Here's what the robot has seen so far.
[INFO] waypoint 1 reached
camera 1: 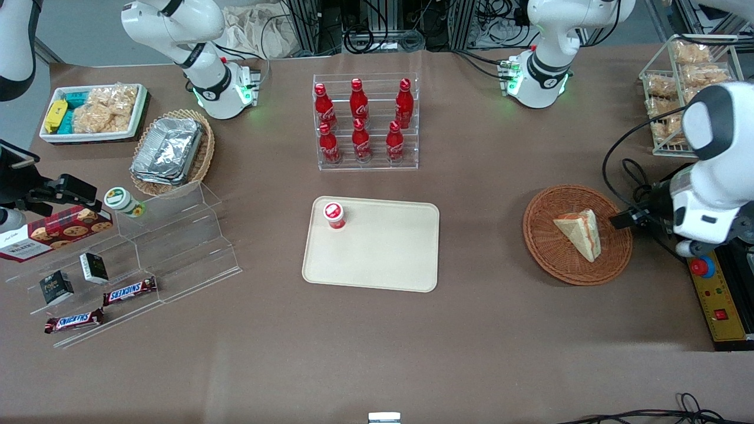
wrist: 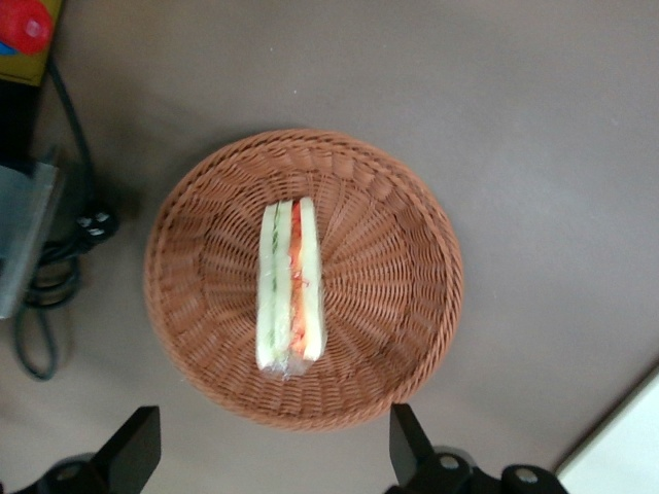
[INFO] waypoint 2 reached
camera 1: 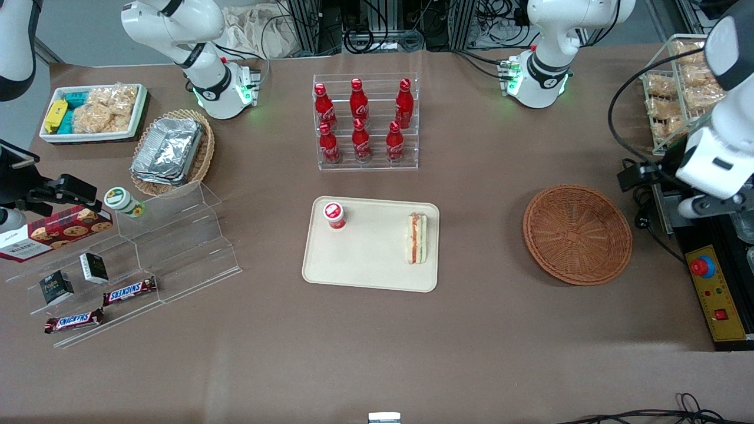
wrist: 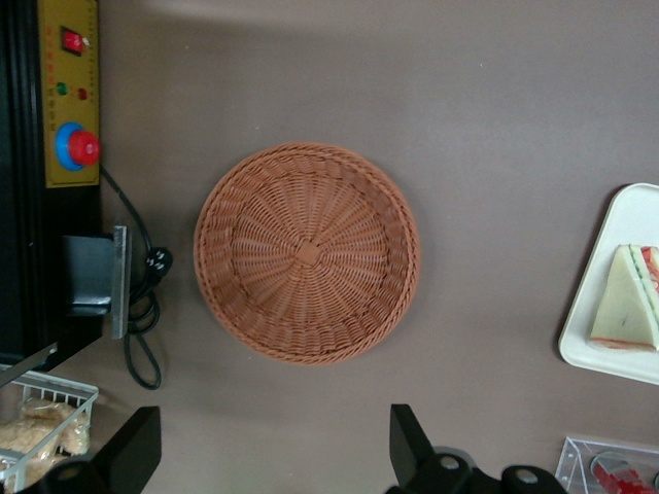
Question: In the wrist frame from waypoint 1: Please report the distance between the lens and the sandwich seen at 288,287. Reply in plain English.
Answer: I'd estimate 32.4 cm.

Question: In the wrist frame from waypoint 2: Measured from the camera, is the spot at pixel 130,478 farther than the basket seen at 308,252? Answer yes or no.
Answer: no

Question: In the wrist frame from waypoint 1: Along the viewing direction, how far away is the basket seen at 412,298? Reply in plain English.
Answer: 40.7 cm from the camera.

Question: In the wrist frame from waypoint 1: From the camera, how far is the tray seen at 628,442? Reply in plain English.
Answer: Roughly 45.0 cm from the viewpoint.

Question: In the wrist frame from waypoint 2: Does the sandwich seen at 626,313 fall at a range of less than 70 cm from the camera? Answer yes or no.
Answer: yes

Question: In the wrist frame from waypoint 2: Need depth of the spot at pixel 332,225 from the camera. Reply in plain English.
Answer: The spot at pixel 332,225 sits about 53.9 cm away.

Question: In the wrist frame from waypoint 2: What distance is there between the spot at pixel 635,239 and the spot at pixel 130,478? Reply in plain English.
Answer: It comes to 62.9 cm.

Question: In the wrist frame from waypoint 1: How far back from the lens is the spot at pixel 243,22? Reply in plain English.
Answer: Around 35.7 cm.

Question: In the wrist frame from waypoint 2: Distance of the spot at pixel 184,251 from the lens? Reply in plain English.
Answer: Estimated at 57.5 cm.

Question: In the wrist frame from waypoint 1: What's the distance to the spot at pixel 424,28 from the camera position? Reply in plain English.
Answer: About 35.4 cm.

